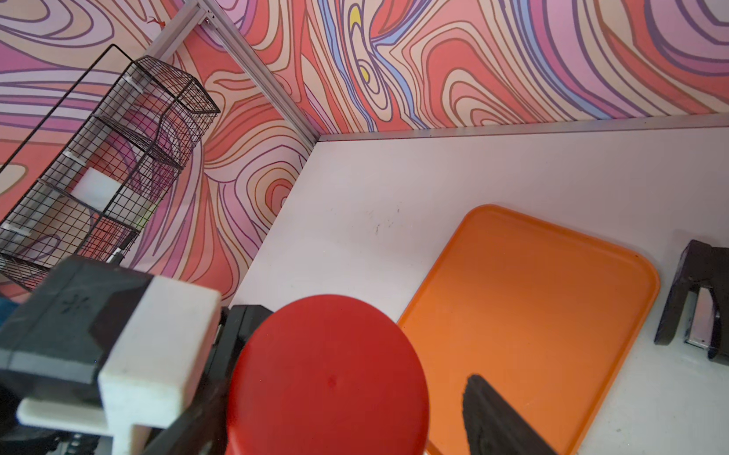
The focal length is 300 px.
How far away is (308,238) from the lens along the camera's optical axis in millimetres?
655

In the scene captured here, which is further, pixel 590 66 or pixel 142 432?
pixel 590 66

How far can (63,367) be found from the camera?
7.1 cm

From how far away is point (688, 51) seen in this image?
368 mm

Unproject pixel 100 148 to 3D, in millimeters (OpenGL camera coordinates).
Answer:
(-470, 132, -501)

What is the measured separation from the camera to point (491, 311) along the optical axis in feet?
1.314

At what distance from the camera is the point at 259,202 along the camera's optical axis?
0.784 m

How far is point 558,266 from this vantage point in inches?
15.29

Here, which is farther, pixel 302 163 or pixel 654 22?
pixel 302 163

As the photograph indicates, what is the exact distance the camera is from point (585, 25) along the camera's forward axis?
0.387 metres

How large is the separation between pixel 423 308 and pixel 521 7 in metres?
0.407

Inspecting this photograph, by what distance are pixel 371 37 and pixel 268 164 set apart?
1.335ft

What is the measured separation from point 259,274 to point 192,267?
0.517 ft

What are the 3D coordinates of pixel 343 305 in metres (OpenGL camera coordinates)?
(-0.008, -0.025, -0.104)

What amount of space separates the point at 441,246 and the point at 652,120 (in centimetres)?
33.0

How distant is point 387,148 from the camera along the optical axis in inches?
26.31

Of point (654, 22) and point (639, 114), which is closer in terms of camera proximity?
point (654, 22)
